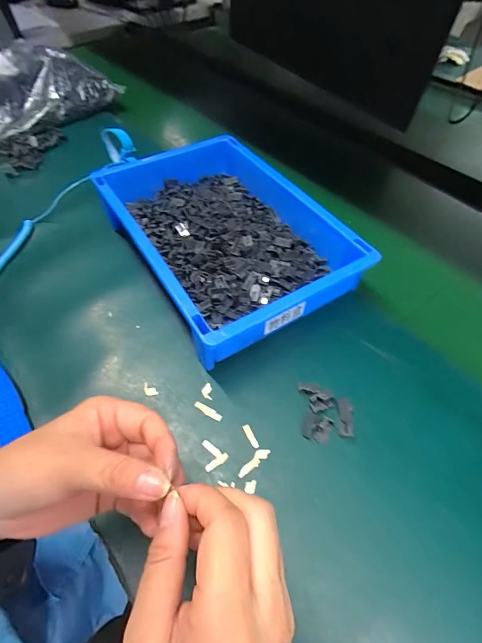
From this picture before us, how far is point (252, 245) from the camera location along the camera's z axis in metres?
0.411

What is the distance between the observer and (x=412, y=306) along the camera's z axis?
0.486 m

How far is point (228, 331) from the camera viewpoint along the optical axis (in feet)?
0.981

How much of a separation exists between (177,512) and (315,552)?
155mm

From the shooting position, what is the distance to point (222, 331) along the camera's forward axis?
0.979ft

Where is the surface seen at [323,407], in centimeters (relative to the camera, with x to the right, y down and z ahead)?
(7.7, 8.0, 32.0)

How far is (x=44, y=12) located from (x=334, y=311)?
161.4 cm

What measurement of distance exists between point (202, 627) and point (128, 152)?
0.595 metres

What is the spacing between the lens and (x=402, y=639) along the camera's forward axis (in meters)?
0.244

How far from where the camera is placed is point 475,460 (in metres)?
0.302

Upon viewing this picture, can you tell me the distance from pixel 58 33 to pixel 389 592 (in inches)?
58.83

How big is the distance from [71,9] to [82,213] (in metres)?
1.291

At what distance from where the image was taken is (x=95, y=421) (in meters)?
0.206

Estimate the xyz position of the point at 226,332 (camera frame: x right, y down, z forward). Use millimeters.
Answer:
(-13, 10, 298)

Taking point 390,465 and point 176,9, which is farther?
point 176,9

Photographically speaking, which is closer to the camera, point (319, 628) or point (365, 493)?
point (319, 628)

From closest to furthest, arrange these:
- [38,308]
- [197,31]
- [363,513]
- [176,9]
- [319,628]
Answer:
[319,628] → [363,513] → [38,308] → [197,31] → [176,9]

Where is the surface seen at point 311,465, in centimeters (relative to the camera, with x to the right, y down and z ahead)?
(6.1, 12.4, 29.7)

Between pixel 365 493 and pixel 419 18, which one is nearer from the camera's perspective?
pixel 365 493

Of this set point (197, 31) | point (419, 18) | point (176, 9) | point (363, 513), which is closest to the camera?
point (363, 513)

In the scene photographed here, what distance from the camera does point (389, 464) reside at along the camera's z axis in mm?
305

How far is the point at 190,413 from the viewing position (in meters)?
0.327
